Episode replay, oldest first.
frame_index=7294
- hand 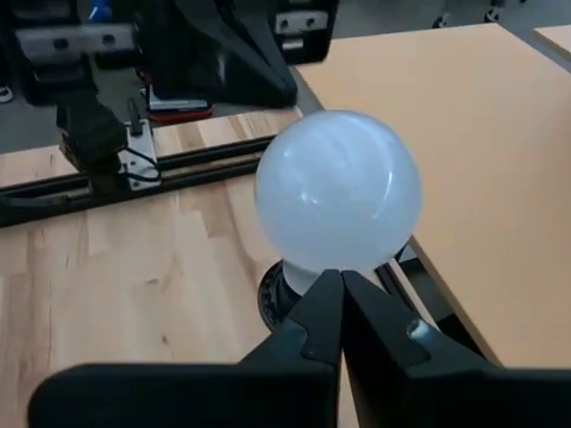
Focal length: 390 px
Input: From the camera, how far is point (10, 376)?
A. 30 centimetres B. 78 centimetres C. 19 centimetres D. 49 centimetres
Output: D
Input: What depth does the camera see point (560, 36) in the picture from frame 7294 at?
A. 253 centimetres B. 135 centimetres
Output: B
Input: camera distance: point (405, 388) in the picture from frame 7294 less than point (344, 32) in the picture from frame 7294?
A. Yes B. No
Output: A
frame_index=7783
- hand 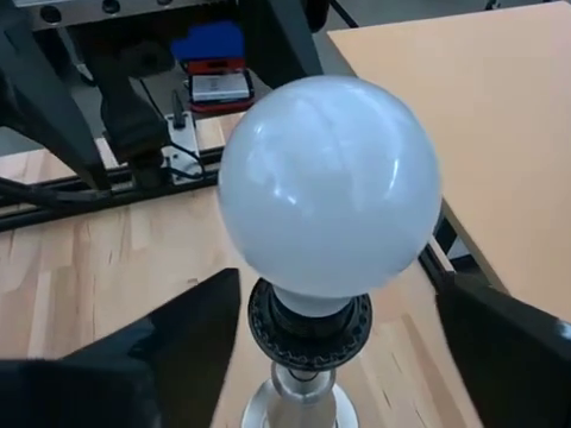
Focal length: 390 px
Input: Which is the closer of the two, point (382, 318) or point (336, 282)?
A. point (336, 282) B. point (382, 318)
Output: A
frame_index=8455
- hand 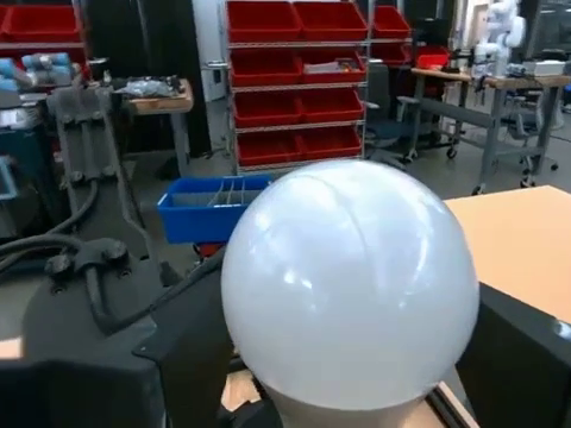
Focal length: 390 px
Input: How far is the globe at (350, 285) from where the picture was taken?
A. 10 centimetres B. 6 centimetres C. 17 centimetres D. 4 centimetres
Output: B
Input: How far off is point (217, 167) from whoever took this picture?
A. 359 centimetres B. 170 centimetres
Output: A
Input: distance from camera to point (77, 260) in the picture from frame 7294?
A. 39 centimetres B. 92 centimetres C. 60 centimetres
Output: C
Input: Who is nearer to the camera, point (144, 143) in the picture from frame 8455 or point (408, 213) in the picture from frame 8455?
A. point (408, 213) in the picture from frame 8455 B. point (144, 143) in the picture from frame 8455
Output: A
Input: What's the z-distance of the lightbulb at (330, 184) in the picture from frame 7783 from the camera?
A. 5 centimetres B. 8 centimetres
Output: B
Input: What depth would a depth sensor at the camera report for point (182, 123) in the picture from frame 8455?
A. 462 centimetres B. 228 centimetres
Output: B
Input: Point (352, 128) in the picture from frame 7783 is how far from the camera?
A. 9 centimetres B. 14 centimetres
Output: A
